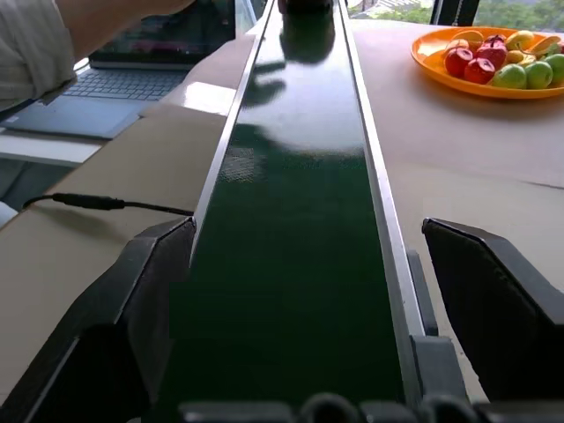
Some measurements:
What's the camera's distance to the surface at (262, 164)?
about 6.7 inches
How far does the camera sit from the surface at (325, 222)?
about 5.6 inches
Which is nearer to us in this shot, the surface at (301, 349) or the surface at (496, 225)?
the surface at (301, 349)
The surface at (480, 33) from the surface at (301, 349), distance?
about 19.8 inches
Give the 3D distance separating the surface at (316, 174) and the surface at (325, 222).
about 1.2 inches
The surface at (480, 33): more than 30 inches from the lens or not? (Y/N)
N
the surface at (316, 174) vs the surface at (444, 169), which is further away
the surface at (444, 169)
how far away is the surface at (496, 225) from the surface at (262, 164)
about 6.8 inches
